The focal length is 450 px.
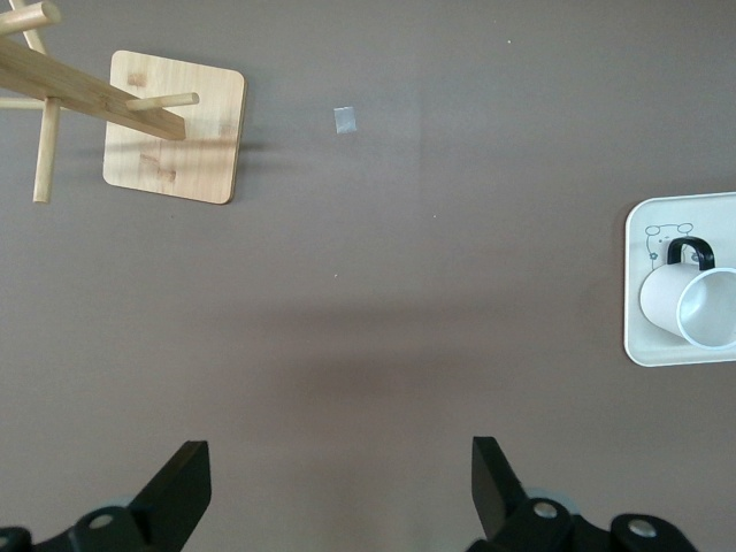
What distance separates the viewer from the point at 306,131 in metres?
0.548

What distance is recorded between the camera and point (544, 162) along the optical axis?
550 mm

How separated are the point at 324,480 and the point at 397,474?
0.332 feet

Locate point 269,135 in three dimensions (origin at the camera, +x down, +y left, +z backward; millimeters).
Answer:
(-180, 126, -549)

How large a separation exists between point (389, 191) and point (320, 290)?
154 mm

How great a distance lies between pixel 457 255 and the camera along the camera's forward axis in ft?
1.866

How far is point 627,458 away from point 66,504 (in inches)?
31.06

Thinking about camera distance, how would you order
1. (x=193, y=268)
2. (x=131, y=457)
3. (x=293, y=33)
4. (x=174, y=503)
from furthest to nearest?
(x=131, y=457) > (x=193, y=268) > (x=293, y=33) > (x=174, y=503)

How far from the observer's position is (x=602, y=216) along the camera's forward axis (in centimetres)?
55.9

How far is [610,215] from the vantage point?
559 mm

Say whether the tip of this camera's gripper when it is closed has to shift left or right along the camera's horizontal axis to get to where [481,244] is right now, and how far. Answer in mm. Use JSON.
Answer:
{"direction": "right", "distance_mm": 149}

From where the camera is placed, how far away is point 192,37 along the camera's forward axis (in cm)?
53.2

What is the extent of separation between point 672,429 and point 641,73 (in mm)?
466

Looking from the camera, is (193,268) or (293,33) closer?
(293,33)

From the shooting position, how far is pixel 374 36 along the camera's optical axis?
0.530 metres

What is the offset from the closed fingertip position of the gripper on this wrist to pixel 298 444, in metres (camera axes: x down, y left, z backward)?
(0.162, 0.090, -0.446)

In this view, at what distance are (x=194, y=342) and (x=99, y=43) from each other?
1.264 feet

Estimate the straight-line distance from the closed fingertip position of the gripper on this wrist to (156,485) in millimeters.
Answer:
66

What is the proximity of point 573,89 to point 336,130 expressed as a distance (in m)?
0.292

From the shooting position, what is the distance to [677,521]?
2.032 ft

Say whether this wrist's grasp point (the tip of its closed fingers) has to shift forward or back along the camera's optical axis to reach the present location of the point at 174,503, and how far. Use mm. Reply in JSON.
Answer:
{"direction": "back", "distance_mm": 42}

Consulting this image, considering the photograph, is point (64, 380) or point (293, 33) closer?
point (293, 33)

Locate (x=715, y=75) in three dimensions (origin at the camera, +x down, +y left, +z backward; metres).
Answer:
(-0.247, -0.413, -0.531)

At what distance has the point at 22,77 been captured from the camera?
29.2cm

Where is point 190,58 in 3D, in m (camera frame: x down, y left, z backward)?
(-0.270, 0.220, -0.536)

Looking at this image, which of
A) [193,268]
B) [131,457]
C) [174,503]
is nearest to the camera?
[174,503]

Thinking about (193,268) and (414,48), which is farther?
(193,268)
